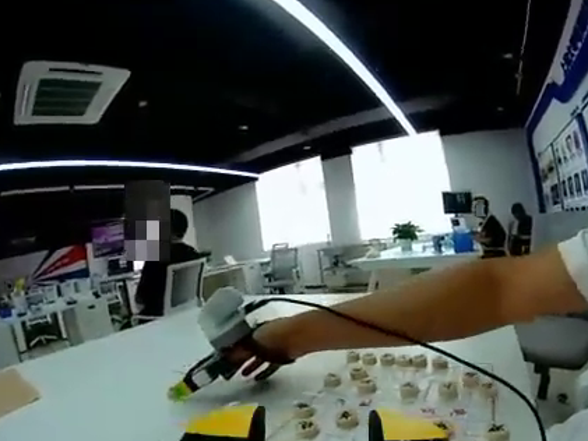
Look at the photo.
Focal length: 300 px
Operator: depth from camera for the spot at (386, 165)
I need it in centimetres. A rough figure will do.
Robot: The spot at (386, 165) sits about 487 cm away.
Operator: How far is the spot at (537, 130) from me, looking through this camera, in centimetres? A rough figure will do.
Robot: Around 291 cm.
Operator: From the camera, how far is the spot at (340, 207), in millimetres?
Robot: Approximately 5292 mm.
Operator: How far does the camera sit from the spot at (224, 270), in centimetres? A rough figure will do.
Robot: 421 cm from the camera.
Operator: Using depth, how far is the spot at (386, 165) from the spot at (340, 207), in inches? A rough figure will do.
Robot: The distance is about 44 in.
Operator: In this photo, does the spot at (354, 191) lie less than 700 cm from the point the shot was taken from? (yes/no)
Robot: yes
